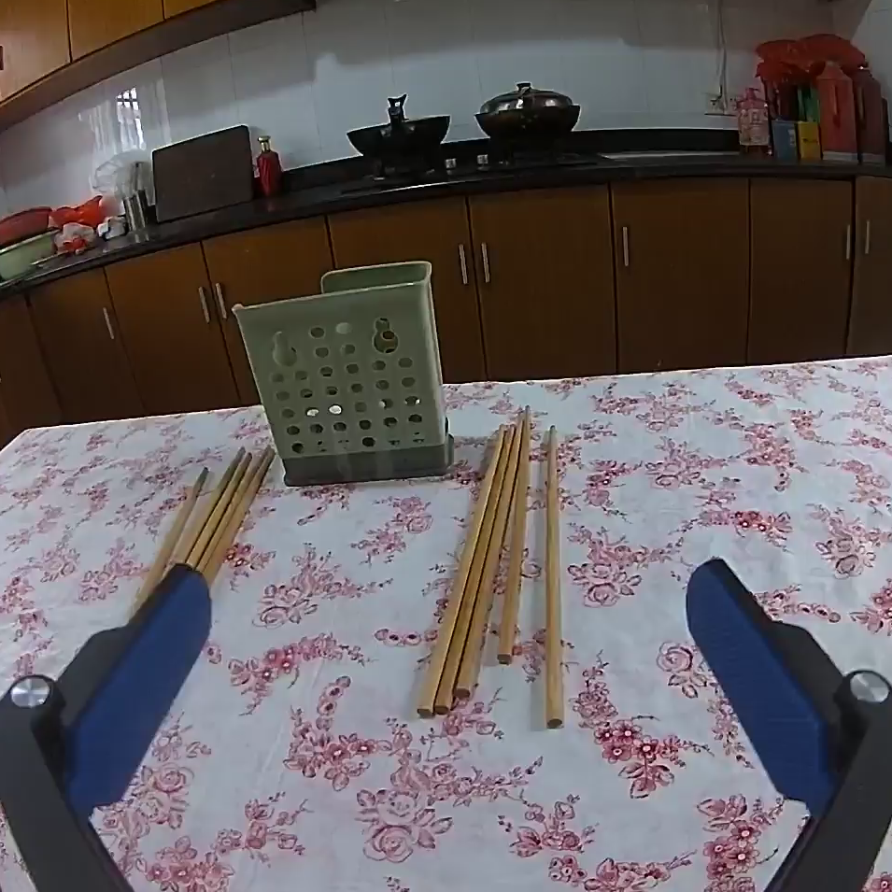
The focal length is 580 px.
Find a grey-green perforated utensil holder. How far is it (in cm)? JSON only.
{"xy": [347, 372], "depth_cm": 38.3}
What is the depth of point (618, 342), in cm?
158.6
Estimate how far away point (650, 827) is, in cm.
16.7
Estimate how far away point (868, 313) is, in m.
1.48
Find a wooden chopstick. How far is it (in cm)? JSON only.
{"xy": [524, 444], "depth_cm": 43.8}
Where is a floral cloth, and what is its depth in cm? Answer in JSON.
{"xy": [326, 848], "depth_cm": 17.3}
